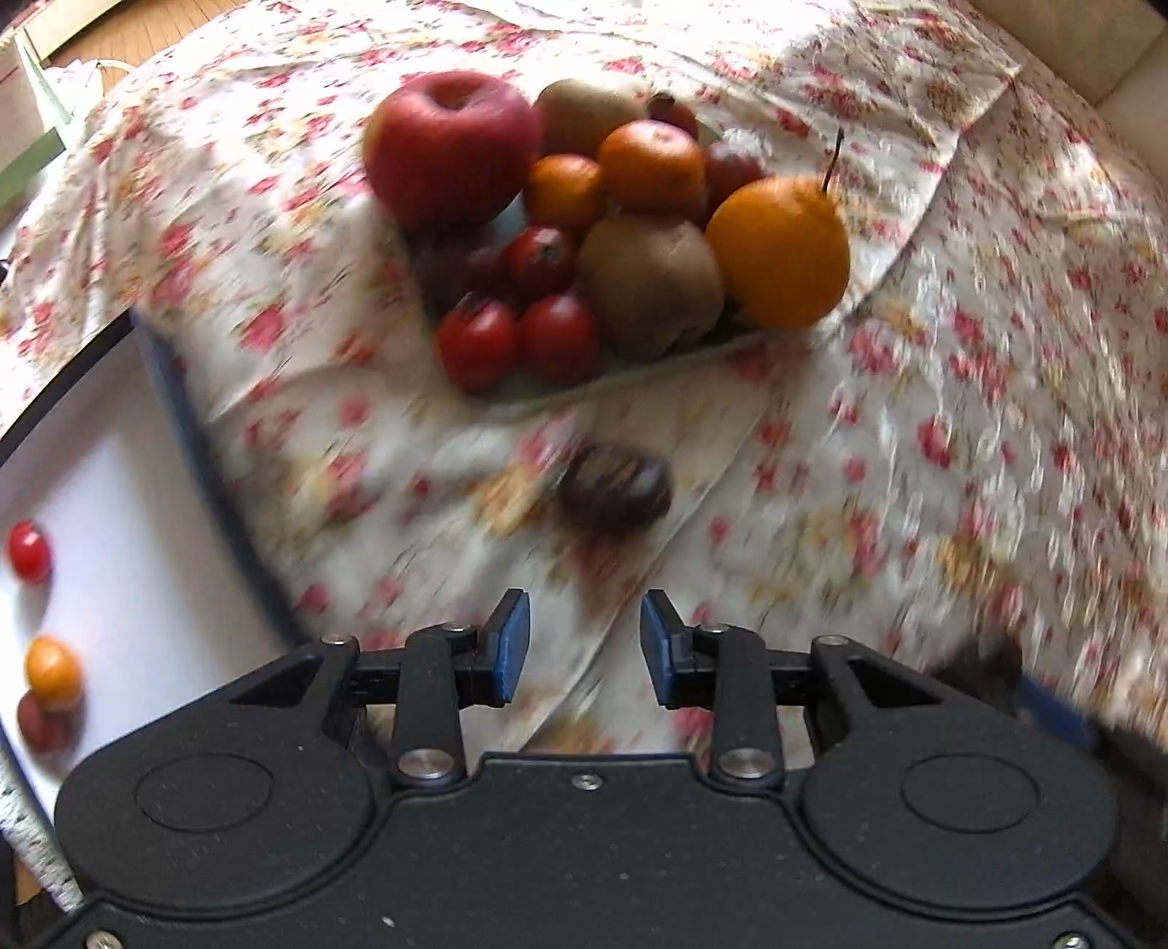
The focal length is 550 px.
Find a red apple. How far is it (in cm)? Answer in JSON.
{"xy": [453, 147], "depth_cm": 16.3}
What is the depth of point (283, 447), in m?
0.192
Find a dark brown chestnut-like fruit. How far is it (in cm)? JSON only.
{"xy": [615, 489], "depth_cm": 18.6}
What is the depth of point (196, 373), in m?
0.208
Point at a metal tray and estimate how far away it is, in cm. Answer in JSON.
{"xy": [643, 369], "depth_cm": 21.9}
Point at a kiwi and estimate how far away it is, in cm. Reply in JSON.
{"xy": [649, 285], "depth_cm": 19.2}
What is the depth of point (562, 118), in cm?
20.2
